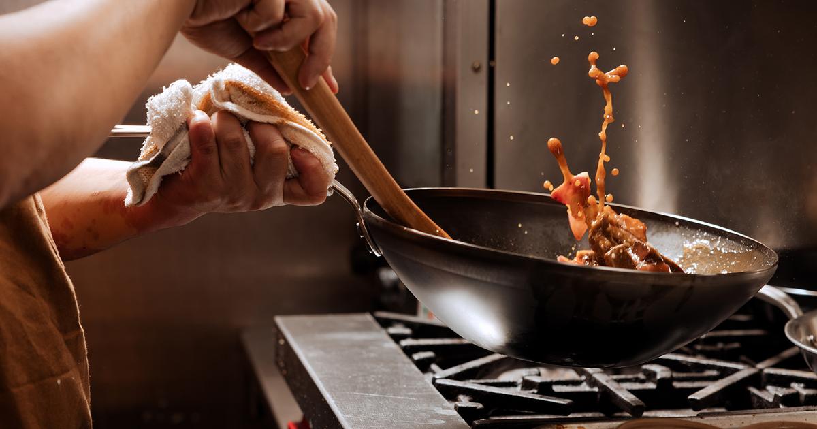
Taking its longest dimension, the wok rim at pixel <551, 261> measures about 31.8 centimetres.
Weighing the piece of meat at pixel <626, 244> against the wok rim at pixel <551, 261> for camera distance, the nearer is the wok rim.
The estimated distance from the wooden utensil at pixel <352, 144> to the piece of meat at pixel <626, 244> is 24.9 centimetres.
In reality, the piece of meat at pixel <626, 244> is 4.5 centimetres wide.
The wok at pixel <552, 293> is at a depth of 85.5 centimetres.
